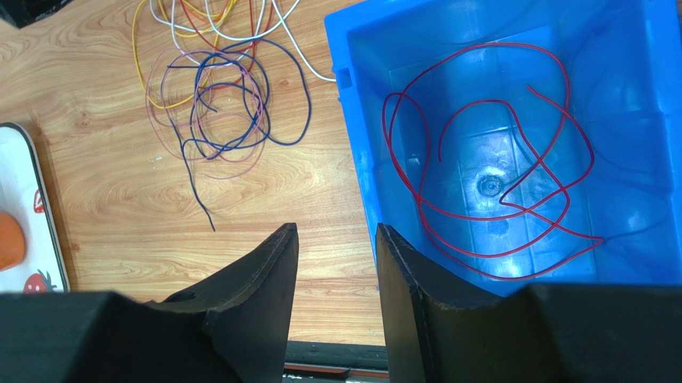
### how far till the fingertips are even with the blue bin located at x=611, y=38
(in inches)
It's 3.7 in.

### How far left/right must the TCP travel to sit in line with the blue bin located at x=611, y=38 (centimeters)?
For the blue bin located at x=611, y=38: 14.4 cm right.

